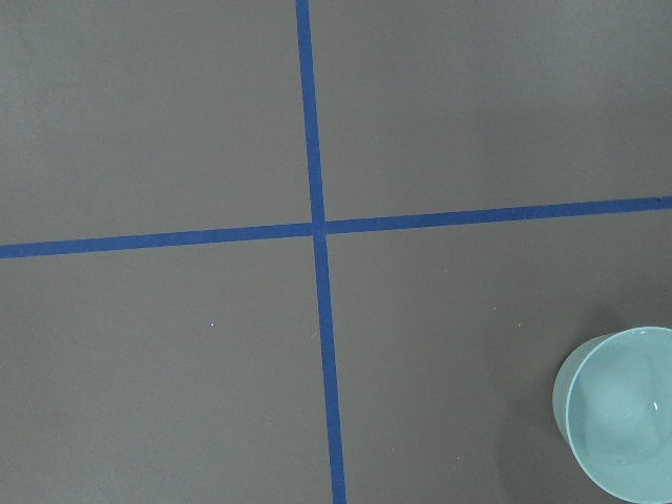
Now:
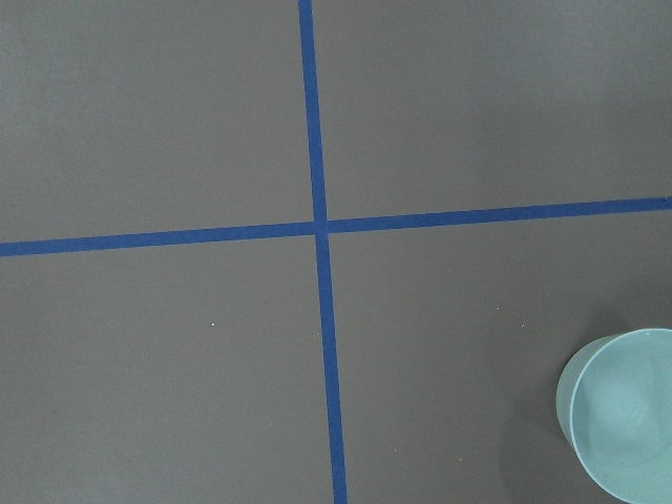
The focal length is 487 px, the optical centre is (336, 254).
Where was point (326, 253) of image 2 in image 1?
[324, 254]
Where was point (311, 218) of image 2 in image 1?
[309, 219]
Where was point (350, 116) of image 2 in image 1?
[347, 118]
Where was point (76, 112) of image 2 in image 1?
[76, 116]
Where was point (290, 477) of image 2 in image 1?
[289, 476]
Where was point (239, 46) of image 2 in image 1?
[238, 50]
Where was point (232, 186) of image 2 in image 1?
[231, 188]
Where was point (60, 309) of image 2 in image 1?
[61, 310]
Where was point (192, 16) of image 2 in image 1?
[191, 20]
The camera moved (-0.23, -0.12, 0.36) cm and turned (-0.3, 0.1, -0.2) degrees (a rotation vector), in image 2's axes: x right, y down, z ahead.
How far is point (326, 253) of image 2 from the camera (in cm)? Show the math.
Match in image 1: (324, 254)
Lens distortion: small
Corrected for the turn = (324, 254) rotated by (0.3, -0.1, 0.2) degrees = (323, 251)
Disparity in x = 323 - 326 = -3 px, too small to triangulate
Estimated depth ≈ 37.6 cm
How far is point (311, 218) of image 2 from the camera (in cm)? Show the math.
Match in image 1: (309, 219)
Lens distortion: small
Corrected for the turn = (309, 219) rotated by (0.3, -0.1, 0.2) degrees = (308, 216)
Disparity in x = 308 - 311 = -3 px, too small to triangulate
Estimated depth ≈ 37.6 cm
